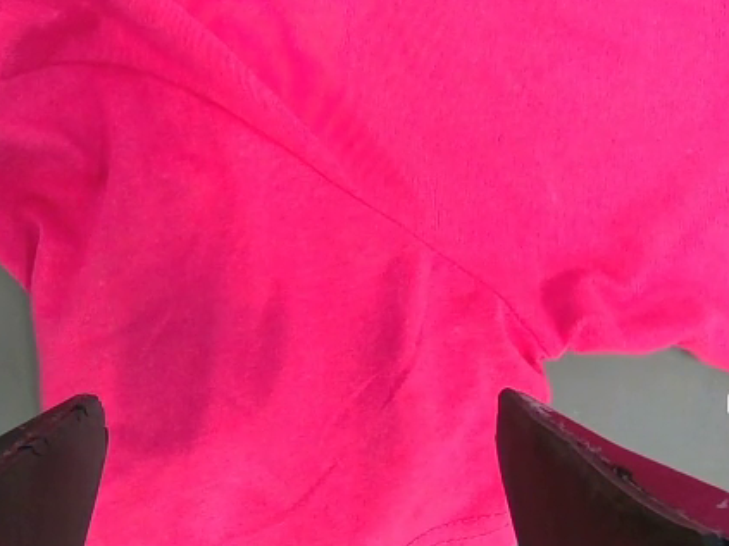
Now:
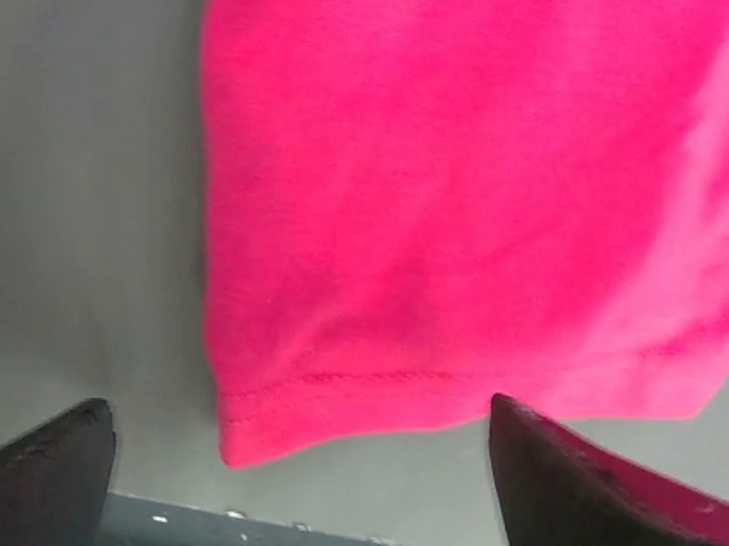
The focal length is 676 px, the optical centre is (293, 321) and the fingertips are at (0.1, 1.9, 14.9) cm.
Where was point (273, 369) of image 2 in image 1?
out of view
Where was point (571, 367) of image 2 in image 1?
out of view
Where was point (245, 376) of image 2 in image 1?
out of view
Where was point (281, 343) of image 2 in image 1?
out of view
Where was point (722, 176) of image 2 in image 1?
[449, 396]
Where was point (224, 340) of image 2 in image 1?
out of view
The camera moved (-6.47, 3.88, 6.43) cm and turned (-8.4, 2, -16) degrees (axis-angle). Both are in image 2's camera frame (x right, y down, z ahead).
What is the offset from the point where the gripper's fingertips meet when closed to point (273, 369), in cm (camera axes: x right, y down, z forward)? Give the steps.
Match in image 1: out of view, so can't triangulate
Depth: about 15.2 cm
Right of the camera = (x - centre x) * depth / focal length = (273 - 293) * 15.2 / 676 = -0.4 cm
Down from the camera = (y - centre y) * depth / focal length = (369 - 321) * 15.2 / 676 = 1.1 cm
From the fingertips = (right, down, depth) - fingertips = (-0.4, 1.1, 15.2) - (0.1, 1.9, 14.9) = (-0.5, -0.8, 0.3) cm
Between the fingers? maybe
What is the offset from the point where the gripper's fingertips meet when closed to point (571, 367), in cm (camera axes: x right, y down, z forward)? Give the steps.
Match in image 1: out of view, so can't triangulate
Depth: about 17.2 cm
Right of the camera = (x - centre x) * depth / focal length = (571 - 293) * 17.2 / 676 = 7.1 cm
Down from the camera = (y - centre y) * depth / focal length = (367 - 321) * 17.2 / 676 = 1.2 cm
From the fingertips = (right, down, depth) - fingertips = (7.1, 1.2, 17.2) - (0.1, 1.9, 14.9) = (7.0, -0.7, 2.3) cm
Between the fingers? no
